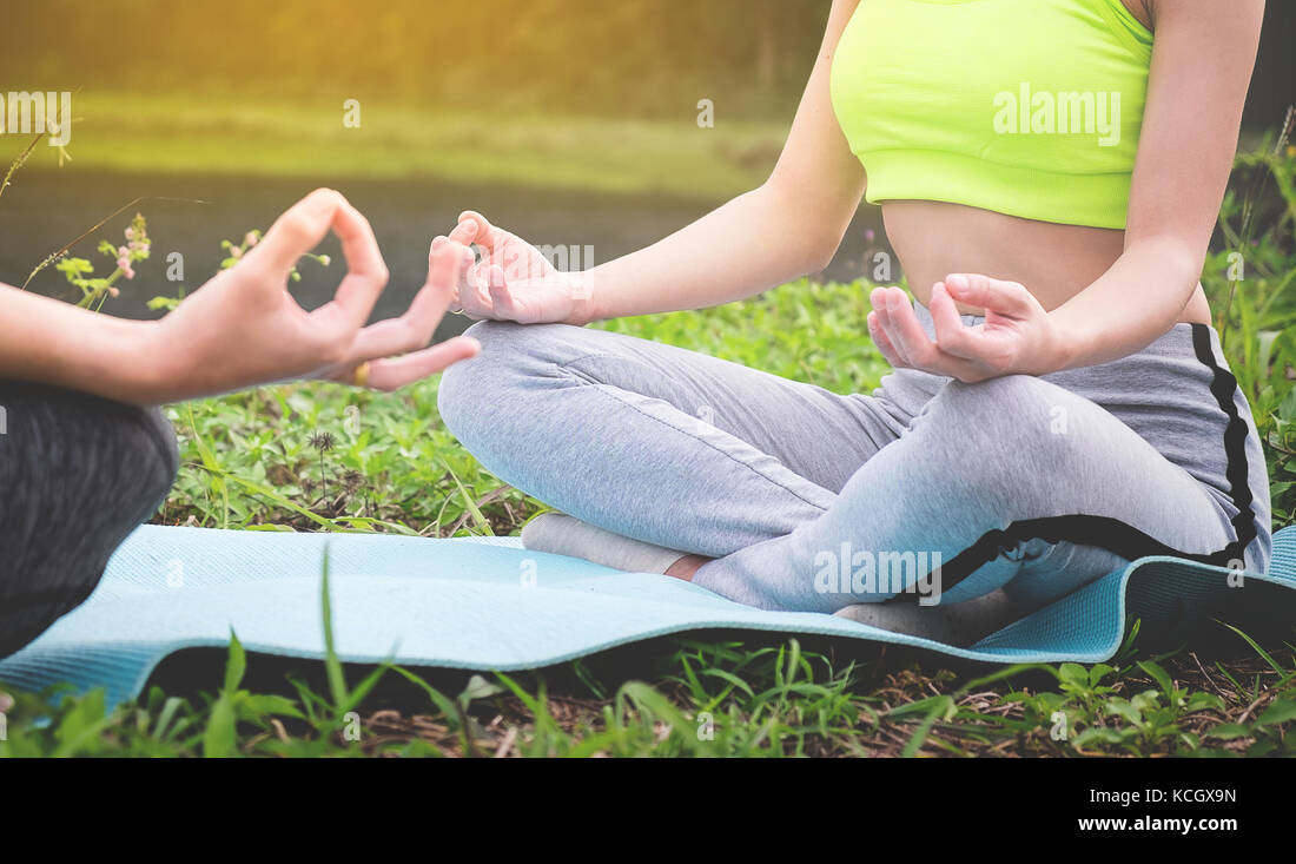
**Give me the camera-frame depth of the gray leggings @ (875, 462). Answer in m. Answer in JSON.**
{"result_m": 1.48}

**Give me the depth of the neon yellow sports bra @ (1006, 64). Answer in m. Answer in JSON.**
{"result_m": 1.60}

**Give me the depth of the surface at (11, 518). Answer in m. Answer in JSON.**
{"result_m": 1.23}

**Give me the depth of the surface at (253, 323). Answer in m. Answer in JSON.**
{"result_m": 1.17}

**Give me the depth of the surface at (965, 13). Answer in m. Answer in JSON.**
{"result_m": 1.64}

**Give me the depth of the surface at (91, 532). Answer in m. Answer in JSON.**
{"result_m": 1.26}

